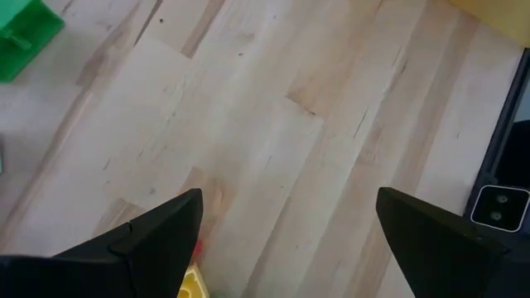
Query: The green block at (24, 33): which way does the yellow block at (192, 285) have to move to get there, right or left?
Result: left
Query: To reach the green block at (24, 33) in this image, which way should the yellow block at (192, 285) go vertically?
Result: up
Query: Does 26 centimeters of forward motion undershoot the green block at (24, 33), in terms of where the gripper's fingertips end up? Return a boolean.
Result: False
